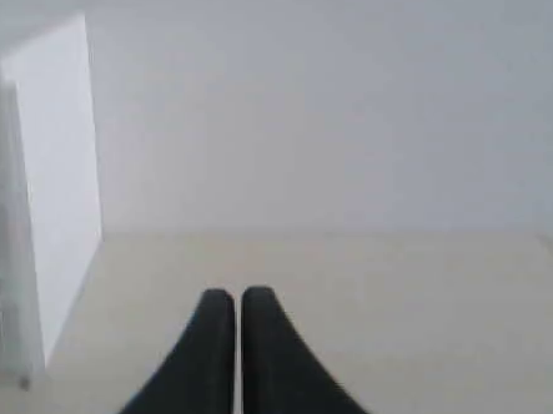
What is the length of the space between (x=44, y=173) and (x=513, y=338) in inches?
16.63

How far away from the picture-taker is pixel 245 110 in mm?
663

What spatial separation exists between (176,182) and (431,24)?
323 mm

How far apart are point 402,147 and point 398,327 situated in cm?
21.7

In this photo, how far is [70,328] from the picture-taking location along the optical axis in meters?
0.55

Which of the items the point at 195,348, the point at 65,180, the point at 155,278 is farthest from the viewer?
the point at 155,278

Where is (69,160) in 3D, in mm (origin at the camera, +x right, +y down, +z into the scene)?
(-192, -43, 559)

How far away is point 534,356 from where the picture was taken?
0.54 meters

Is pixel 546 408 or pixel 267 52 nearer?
pixel 546 408

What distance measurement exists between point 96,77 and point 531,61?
46.2 cm

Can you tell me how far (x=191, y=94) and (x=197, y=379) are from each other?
0.59m

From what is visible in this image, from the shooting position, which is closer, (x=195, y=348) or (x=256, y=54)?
(x=195, y=348)

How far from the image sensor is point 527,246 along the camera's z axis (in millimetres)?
737

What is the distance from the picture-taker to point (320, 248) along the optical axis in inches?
28.04

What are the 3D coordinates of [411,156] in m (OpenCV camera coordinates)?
(0.151, -0.057, 0.700)

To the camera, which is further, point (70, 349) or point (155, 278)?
point (155, 278)

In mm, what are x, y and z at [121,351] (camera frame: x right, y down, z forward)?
(-130, 120, 520)

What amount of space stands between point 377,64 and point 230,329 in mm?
593

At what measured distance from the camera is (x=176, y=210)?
70.4 cm

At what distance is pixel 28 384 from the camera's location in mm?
476

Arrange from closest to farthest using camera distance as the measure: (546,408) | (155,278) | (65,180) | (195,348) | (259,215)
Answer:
(195,348) → (546,408) → (65,180) → (155,278) → (259,215)

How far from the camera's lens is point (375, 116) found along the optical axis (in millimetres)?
678

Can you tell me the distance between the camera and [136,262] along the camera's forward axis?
2.180ft
